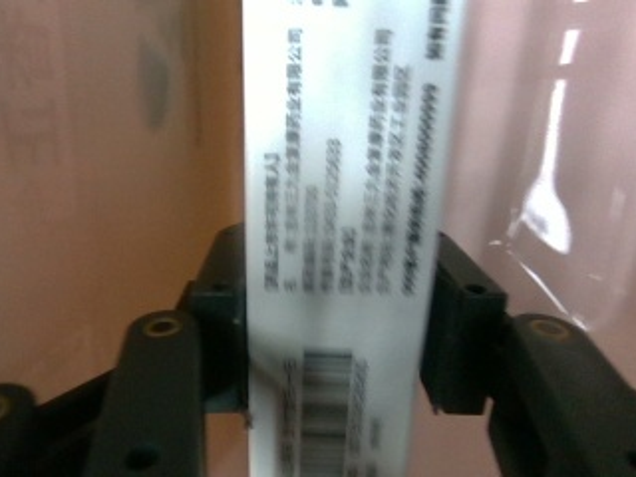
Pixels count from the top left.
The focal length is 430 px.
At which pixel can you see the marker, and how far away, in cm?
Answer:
The camera can't see the marker from here.
How far does the spot at pixel (281, 221) sit from the white printed packet located at (340, 239)?
Answer:
approximately 1.0 centimetres
